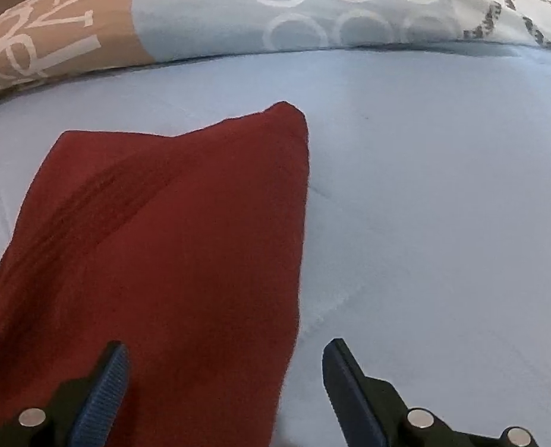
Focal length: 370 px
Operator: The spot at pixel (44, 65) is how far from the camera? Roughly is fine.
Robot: About 0.55 meters.
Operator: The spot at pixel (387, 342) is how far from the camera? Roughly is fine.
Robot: About 0.21 meters.
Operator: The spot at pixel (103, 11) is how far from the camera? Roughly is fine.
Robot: About 0.50 meters.
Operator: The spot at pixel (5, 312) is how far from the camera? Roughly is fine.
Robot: About 0.16 meters.
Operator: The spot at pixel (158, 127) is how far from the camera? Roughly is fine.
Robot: About 0.41 meters.
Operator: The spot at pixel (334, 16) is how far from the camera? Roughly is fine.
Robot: About 0.47 meters.
